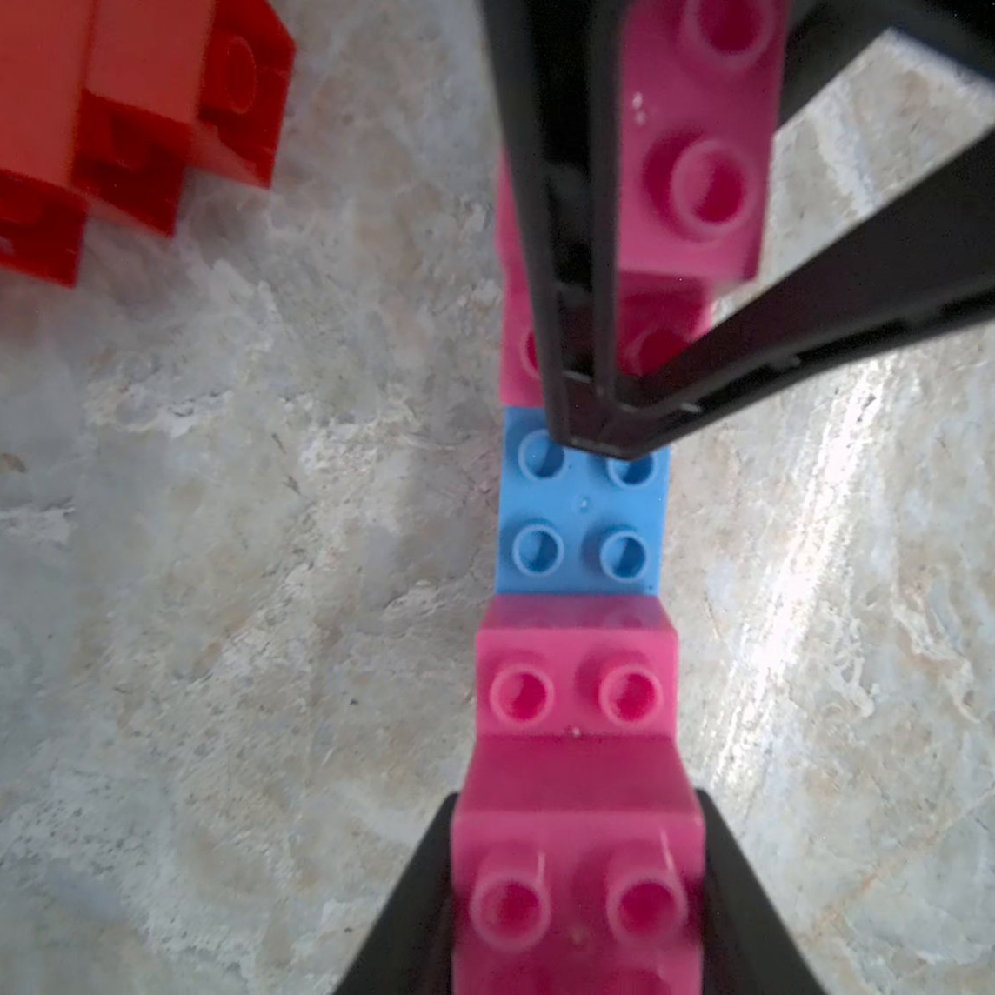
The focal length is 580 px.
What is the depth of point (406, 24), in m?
0.135
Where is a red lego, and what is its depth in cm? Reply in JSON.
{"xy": [191, 47], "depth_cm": 10.3}
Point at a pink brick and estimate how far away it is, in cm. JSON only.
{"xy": [580, 823], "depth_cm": 7.3}
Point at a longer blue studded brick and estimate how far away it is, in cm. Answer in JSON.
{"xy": [580, 504], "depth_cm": 10.6}
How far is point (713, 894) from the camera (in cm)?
7.1
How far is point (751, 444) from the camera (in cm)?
14.9
